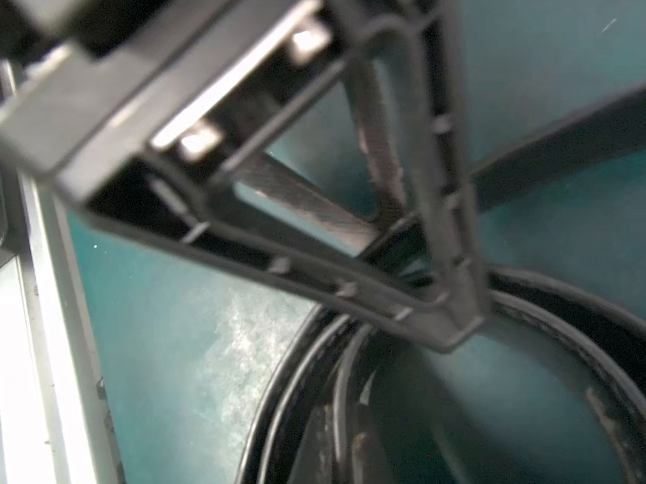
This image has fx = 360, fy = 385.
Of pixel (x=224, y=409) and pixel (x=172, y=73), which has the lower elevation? pixel (x=224, y=409)
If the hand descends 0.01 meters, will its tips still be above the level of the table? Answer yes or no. yes
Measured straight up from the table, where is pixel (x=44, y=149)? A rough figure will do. 0.11 meters
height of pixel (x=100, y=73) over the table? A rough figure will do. 0.11 meters
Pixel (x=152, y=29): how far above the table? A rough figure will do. 0.11 meters
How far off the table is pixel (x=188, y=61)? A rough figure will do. 0.10 meters
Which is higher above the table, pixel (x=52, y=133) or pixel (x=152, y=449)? pixel (x=52, y=133)
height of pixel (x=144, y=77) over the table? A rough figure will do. 0.11 meters
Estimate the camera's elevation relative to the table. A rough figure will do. 0.13 meters
